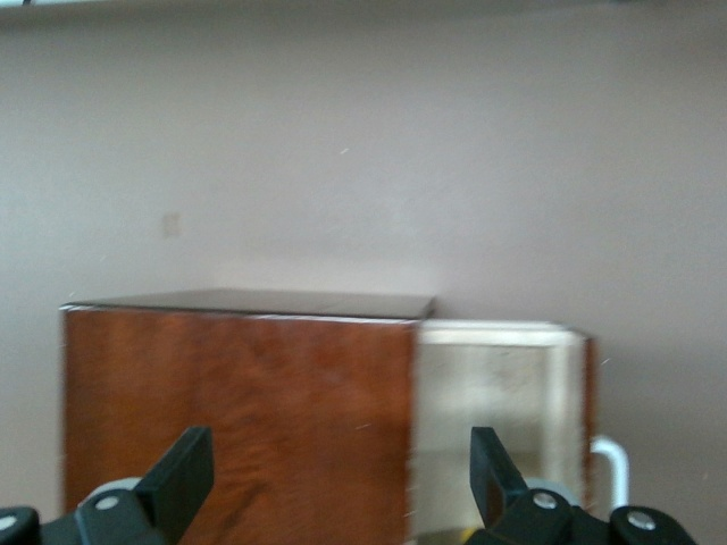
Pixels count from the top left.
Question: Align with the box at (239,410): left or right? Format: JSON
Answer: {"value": "left"}

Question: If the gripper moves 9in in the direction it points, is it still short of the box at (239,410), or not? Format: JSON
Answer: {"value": false}

